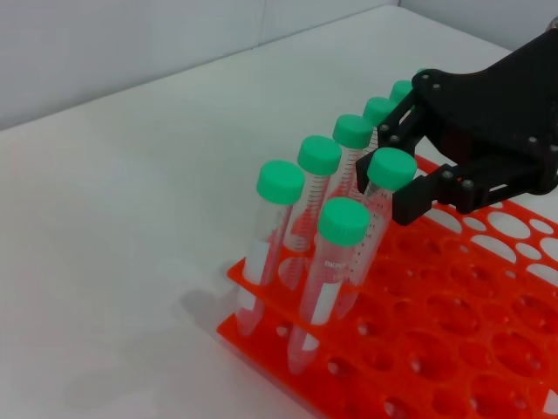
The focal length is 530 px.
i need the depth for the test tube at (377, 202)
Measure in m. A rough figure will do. About 0.26 metres
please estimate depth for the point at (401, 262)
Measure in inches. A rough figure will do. About 12 inches
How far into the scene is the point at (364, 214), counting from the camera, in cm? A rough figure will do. About 22 centimetres
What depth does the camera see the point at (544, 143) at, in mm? About 233 millimetres
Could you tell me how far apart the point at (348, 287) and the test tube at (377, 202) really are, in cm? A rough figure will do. About 5 centimetres
